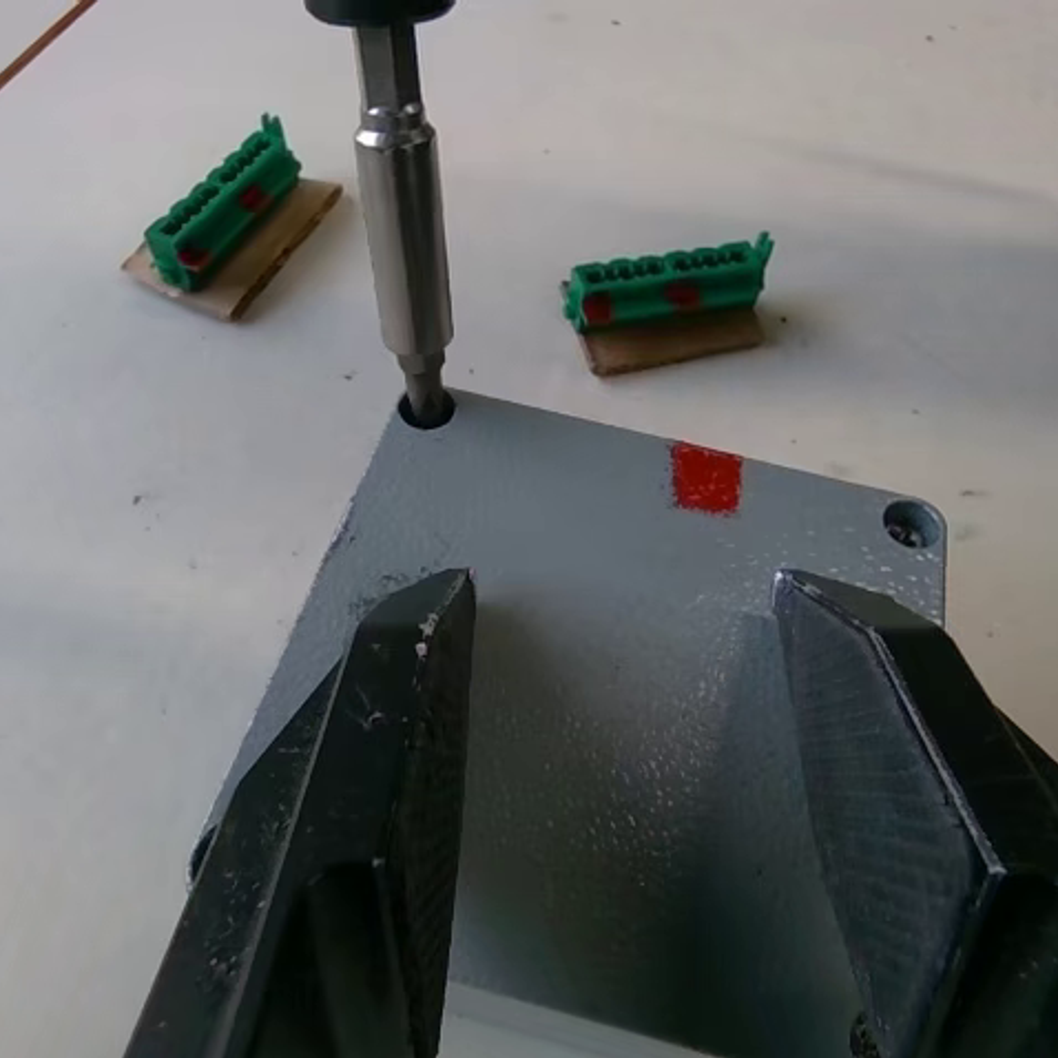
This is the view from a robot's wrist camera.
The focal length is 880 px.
For my lab report, what is the width of the green terminal block at (x=193, y=237)? No need to be exact. Answer: 14 millimeters
